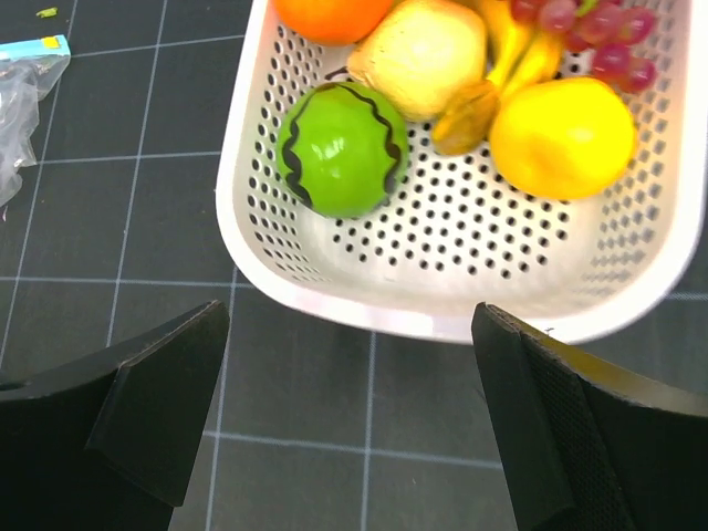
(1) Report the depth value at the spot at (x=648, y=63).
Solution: Around 22.2 cm
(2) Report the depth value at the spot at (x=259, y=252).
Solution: Around 23.7 cm
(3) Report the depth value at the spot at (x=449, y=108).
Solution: Around 25.6 cm
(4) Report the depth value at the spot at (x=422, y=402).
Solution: Around 28.0 cm
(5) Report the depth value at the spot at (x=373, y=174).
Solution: Around 24.6 cm
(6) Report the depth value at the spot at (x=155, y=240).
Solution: Around 34.8 cm
